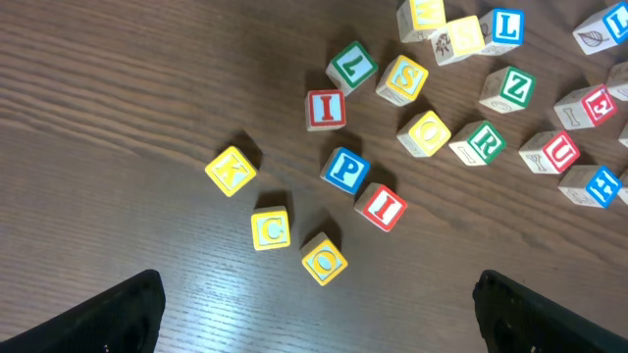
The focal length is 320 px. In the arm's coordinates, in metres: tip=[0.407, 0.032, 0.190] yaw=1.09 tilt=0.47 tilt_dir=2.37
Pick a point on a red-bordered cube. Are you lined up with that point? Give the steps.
Red-bordered cube: at (326, 118)
Where the gripper would land: (284, 217)
Offset right in the picture ~ 0.033 m
Offset up in the picture ~ 0.082 m
Picture right, in the arm's axes = (cos(yaw), sin(yaw)) = (cos(1.09), sin(1.09)) = (0.462, 0.887)
Picture up, in the arm's axes = (-sin(yaw), cos(yaw)) = (-0.887, 0.462)
Move = offset right * picture right + offset up * picture up = 0.033 * (0.462, 0.887) + 0.082 * (-0.887, 0.462) = (-0.057, 0.067) m
New position = tip + move = (0.407, 0.032) + (-0.057, 0.067) = (0.350, 0.099) m
Distance to move = sqrt((-0.057)**2 + 0.067**2) = 0.088 m
Lined up (within 0.02 m)? 0.088 >= 0.02, so no
